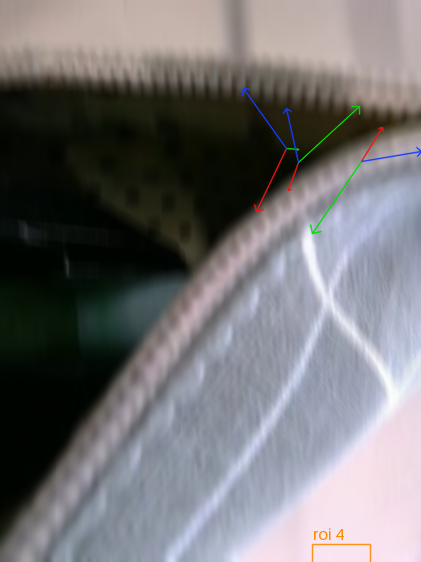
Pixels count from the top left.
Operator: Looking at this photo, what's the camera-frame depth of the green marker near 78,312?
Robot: 7.2 centimetres
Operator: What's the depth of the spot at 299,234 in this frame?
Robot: 5.5 centimetres
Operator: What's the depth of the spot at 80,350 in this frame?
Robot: 7.0 centimetres
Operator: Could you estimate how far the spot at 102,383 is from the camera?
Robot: 6.4 centimetres
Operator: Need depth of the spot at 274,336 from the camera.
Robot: 6.0 centimetres
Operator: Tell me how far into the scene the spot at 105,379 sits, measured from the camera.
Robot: 6.5 centimetres
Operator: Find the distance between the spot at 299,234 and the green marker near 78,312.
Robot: 4.7 centimetres
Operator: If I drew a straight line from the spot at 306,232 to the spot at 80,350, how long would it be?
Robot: 4.9 centimetres
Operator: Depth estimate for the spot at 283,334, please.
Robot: 6.1 centimetres
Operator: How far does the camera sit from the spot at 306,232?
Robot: 5.5 centimetres
